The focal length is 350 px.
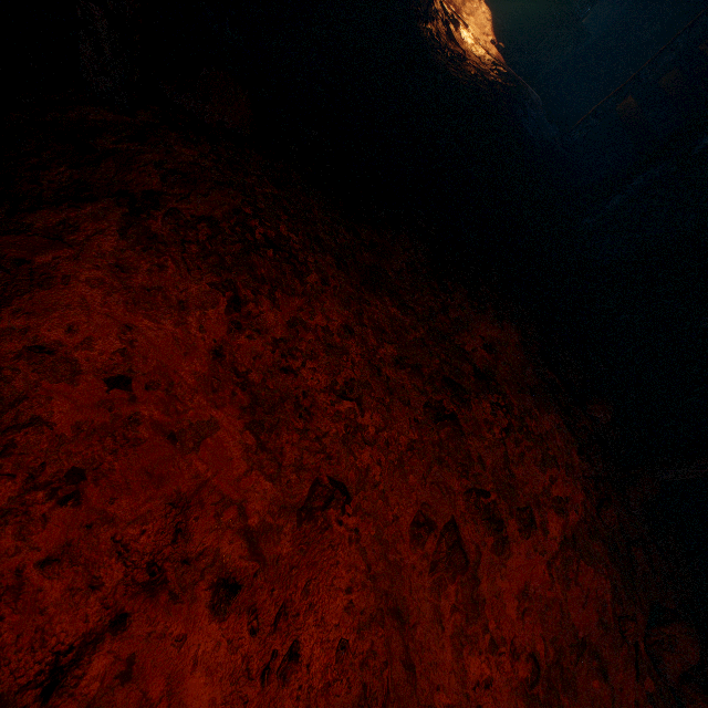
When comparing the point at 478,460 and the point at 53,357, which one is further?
the point at 478,460

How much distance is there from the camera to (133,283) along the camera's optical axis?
1335mm

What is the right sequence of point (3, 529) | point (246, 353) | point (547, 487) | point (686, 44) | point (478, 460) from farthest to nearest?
point (686, 44) → point (547, 487) → point (478, 460) → point (246, 353) → point (3, 529)

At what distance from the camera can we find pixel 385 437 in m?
1.74

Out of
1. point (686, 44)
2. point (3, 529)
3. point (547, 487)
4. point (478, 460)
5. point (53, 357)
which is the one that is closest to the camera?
point (3, 529)

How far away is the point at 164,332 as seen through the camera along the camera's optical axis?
1.33m

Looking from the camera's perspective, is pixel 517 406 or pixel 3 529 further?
pixel 517 406

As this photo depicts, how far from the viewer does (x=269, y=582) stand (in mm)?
1265

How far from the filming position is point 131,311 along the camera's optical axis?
1.29 m

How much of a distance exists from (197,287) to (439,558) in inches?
63.6

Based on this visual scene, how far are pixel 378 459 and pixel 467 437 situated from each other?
59cm

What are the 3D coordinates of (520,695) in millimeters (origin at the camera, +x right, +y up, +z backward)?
(763, -1565, -1623)

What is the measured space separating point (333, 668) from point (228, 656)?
403 mm

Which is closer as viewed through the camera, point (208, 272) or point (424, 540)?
point (208, 272)

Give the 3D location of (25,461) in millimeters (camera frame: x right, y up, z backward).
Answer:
(-973, -320, -1050)

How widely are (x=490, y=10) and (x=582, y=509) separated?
9592mm

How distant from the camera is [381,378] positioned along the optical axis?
1.86 metres

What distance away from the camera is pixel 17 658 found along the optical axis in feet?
2.97

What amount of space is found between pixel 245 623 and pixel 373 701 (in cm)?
58

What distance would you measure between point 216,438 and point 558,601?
194 centimetres

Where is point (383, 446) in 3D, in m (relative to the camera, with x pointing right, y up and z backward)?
(0.14, -0.44, -1.71)

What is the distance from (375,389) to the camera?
1789 mm

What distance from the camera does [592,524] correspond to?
2.18m
